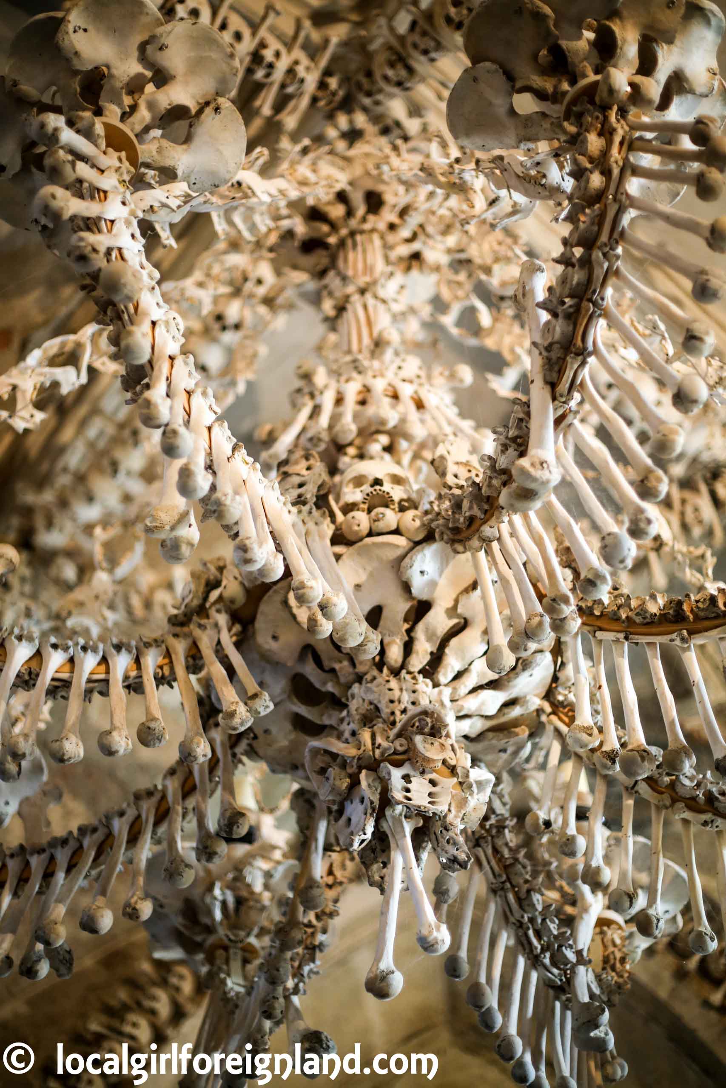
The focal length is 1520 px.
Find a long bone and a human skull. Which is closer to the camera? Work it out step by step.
Long bone: at (540, 393), depth ~ 228.1 cm
Human skull: at (376, 488), depth ~ 305.4 cm
Compare the depths: 228.1 < 305.4
Closer to the camera: long bone
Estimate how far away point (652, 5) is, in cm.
223.6
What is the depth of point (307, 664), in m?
3.02
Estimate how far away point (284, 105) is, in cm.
373.4
